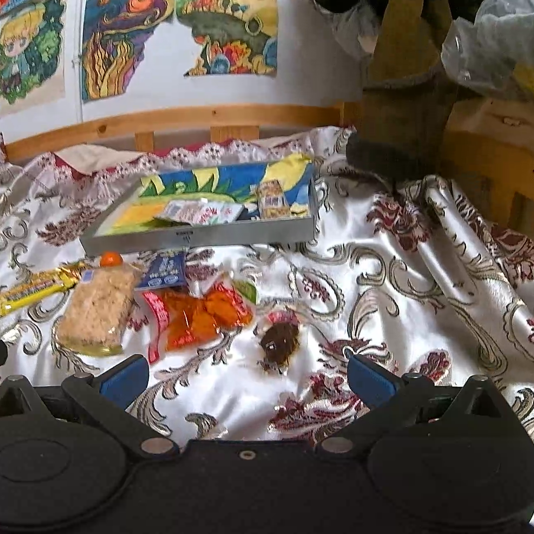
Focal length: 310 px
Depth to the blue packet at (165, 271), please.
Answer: Approximately 29 centimeters.
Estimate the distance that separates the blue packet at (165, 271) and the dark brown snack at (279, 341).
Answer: Roughly 13 centimeters in a straight line.
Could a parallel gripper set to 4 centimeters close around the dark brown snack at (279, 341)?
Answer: Yes
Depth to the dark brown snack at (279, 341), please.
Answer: Around 25 centimeters.
